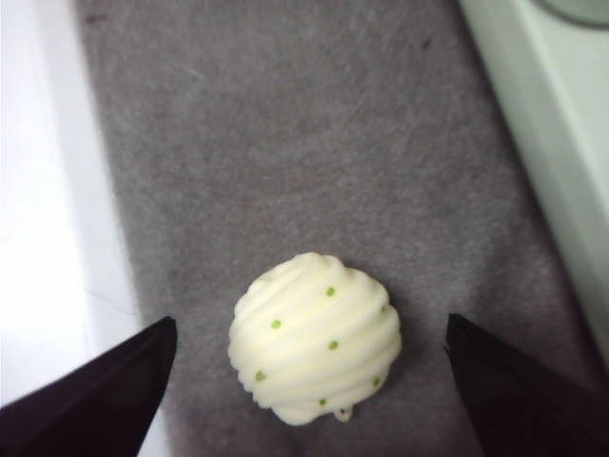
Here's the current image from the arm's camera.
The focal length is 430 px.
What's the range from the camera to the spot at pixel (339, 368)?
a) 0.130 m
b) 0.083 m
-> a
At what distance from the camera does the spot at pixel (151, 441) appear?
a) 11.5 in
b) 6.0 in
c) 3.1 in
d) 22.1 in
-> b
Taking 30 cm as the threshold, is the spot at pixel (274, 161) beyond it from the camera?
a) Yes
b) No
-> b
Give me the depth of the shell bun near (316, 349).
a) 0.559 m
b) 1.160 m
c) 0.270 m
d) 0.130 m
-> d
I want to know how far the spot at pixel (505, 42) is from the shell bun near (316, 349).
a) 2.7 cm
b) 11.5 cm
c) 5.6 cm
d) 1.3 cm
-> b
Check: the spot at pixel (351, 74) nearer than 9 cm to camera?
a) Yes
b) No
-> b
